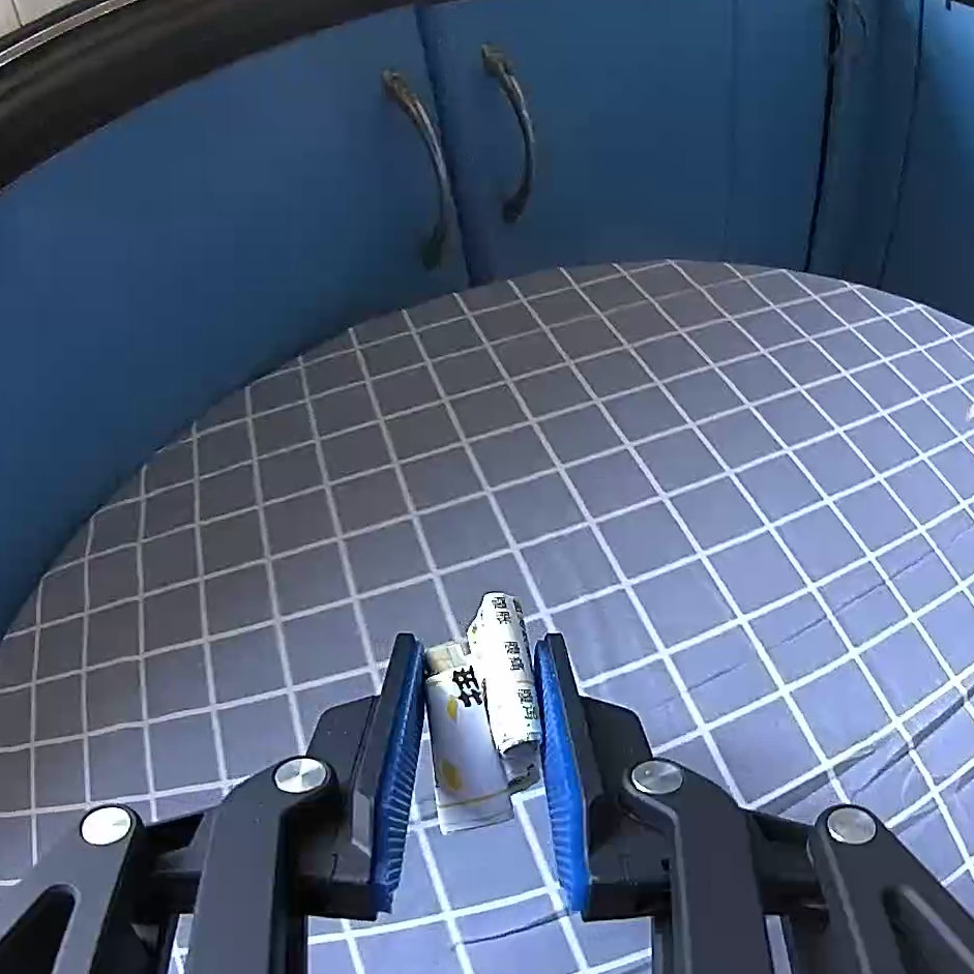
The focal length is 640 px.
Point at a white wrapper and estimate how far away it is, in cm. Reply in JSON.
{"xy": [501, 656], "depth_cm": 10.8}
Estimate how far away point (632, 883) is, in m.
0.063
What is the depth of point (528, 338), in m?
0.270
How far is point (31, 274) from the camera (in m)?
0.180
